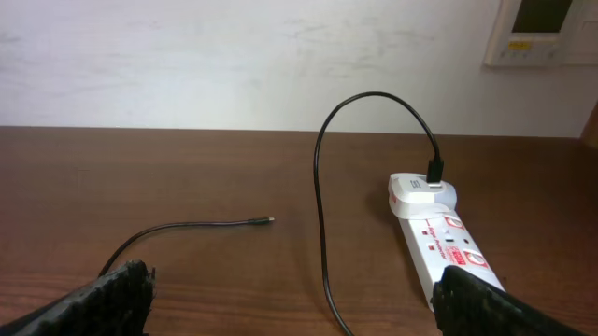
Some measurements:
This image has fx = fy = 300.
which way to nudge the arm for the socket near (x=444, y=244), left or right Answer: The socket near (x=444, y=244)? right.
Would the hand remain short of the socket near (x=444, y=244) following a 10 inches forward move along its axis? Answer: no
